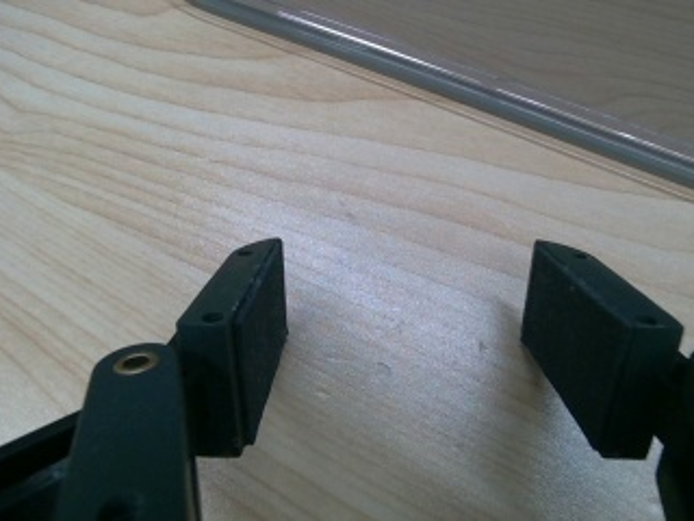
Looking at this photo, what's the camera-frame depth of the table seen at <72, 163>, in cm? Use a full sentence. The photo places the table seen at <72, 163> at a depth of 13.6 centimeters.
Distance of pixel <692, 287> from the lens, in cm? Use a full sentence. Along the camera's viewing axis, pixel <692, 287> is 11.2 centimeters out.
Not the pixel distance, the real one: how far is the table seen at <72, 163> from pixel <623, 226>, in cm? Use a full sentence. A string stretched from the table seen at <72, 163> to pixel <623, 226> would measure 15.3 centimeters.
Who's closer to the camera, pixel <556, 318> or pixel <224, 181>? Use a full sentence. Looking at pixel <556, 318> and pixel <224, 181>, the camera sits closer to pixel <556, 318>.
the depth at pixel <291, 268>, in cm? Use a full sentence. Seen from the camera, pixel <291, 268> lies at a depth of 11.8 centimeters.
